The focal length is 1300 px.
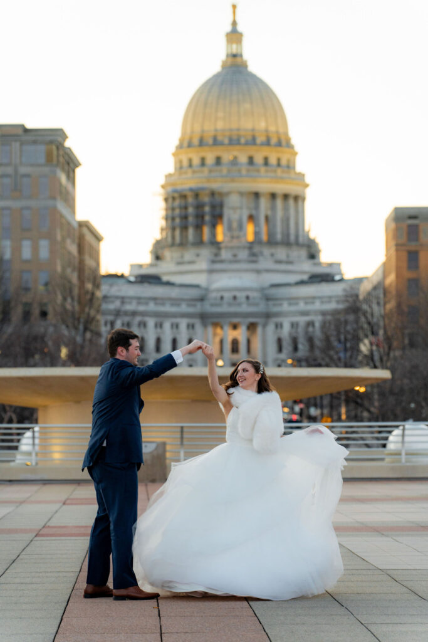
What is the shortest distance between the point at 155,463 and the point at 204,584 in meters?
15.2

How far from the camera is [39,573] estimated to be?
1214cm

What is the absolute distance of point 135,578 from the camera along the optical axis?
10.6 metres

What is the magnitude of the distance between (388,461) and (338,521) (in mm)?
14233

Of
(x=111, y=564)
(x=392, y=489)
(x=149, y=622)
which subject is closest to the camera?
(x=149, y=622)

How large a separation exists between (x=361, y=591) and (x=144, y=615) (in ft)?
7.12

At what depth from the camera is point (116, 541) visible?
34.8 feet

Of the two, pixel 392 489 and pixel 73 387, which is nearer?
pixel 392 489

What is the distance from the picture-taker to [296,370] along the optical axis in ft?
91.6

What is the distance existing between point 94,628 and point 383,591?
112 inches

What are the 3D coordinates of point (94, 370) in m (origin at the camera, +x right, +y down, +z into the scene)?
(-2.46, 1.01, 26.72)

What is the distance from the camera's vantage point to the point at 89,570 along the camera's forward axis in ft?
35.2

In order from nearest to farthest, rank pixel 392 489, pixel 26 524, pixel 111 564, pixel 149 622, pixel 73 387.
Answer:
pixel 149 622 < pixel 111 564 < pixel 26 524 < pixel 392 489 < pixel 73 387

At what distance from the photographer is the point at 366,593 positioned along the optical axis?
35.8 ft

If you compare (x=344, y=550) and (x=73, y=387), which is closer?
(x=344, y=550)

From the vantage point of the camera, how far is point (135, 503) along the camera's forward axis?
10727mm

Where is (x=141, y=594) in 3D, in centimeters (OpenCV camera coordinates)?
(-59, 221, 1049)

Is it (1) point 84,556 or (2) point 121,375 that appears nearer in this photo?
(2) point 121,375

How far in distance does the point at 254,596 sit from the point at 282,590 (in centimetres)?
23

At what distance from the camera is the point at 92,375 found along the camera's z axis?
2694 centimetres

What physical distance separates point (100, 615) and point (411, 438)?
76.4ft

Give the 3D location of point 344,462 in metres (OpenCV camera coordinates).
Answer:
(1.14, 1.23, 11.32)

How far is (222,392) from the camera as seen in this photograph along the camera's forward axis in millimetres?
11039
